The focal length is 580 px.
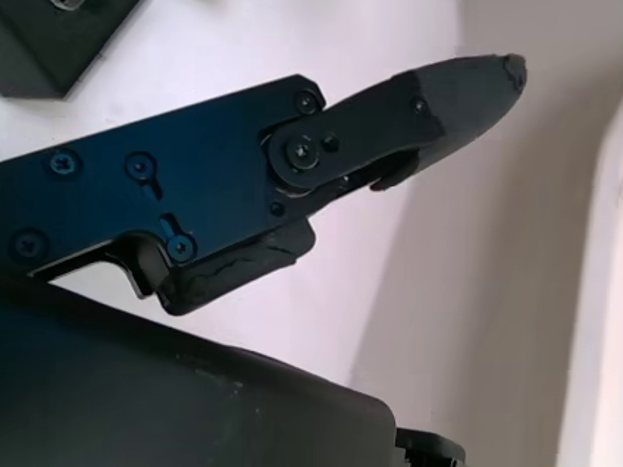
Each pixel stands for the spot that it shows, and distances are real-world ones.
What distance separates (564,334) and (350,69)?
46.1 cm

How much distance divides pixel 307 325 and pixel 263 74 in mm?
273

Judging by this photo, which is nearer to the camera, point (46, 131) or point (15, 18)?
point (15, 18)

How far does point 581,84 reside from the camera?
88.5cm

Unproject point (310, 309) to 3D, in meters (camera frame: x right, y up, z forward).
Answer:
(0.000, -0.079, 0.601)

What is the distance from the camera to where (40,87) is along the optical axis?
23.1cm

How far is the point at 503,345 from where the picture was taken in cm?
77.4

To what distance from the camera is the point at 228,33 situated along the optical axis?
382mm

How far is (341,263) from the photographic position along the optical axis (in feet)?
2.172

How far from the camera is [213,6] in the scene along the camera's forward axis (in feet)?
1.195

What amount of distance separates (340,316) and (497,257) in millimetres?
284

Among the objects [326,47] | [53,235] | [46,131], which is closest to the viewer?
[53,235]

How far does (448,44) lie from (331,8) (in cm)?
45.9

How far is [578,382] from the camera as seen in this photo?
0.632 metres

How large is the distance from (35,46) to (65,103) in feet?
0.209

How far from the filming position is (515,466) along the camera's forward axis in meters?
0.693

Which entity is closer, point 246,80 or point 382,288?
point 246,80

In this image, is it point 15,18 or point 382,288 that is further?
point 382,288

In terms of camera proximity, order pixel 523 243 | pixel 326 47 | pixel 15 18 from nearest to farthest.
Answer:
pixel 15 18 < pixel 326 47 < pixel 523 243

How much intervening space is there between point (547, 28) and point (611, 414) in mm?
611

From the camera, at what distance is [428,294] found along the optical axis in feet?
2.724

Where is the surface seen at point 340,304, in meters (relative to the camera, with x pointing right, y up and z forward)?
(0.035, -0.085, 0.685)

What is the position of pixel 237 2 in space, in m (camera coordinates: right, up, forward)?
(-0.048, 0.150, 0.385)
